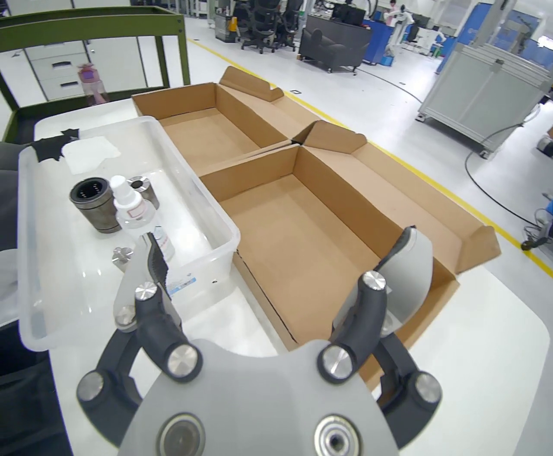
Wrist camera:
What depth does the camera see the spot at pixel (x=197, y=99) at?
0.540 meters.

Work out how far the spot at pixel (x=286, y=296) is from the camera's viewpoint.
0.283 meters.

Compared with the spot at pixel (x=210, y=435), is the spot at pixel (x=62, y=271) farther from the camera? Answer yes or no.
Yes.

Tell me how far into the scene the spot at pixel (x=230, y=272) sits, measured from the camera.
0.301 meters.

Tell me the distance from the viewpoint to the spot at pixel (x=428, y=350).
0.259 meters.

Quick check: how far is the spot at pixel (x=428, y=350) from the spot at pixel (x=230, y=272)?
0.292 meters.

